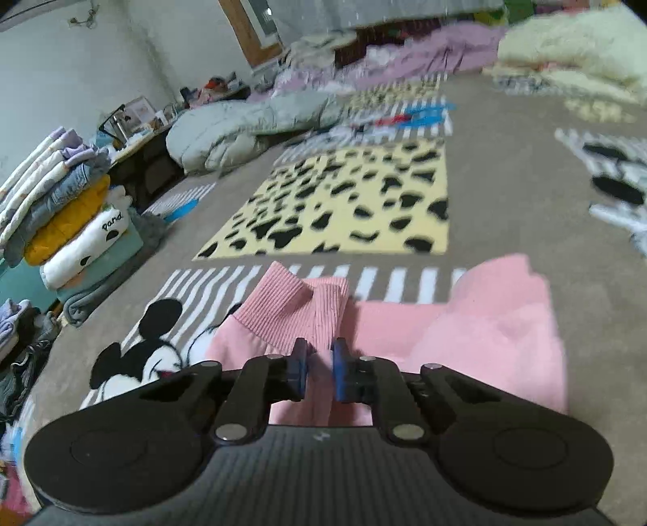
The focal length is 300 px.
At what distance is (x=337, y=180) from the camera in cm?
38.1

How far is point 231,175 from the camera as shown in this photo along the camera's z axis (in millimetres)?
643

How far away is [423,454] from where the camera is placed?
5.0cm

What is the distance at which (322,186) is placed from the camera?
0.384m

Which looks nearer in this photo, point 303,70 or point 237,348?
point 237,348

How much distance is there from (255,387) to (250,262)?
9.56 inches

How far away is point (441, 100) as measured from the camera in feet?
1.829

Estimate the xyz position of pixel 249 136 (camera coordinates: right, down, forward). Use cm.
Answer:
(-16.7, -32.4, 64.9)

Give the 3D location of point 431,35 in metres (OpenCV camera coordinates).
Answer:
(0.461, -0.988, 0.894)

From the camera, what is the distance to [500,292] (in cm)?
13.6

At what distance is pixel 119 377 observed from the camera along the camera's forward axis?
24.4 centimetres

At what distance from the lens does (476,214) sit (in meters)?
0.236

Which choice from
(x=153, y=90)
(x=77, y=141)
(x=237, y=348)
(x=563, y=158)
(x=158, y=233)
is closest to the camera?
(x=237, y=348)

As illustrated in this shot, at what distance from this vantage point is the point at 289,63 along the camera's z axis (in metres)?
1.116

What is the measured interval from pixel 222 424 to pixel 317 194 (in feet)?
1.105

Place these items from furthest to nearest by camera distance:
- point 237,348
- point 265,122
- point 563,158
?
point 265,122, point 563,158, point 237,348

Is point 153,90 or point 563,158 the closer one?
point 563,158

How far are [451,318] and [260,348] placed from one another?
9.9 cm

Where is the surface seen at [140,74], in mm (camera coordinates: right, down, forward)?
(-1265, -1397, 1484)

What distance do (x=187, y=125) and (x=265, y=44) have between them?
1123mm

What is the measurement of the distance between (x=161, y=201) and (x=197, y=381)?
85.6 centimetres

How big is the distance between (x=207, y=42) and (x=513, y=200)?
6.686 feet
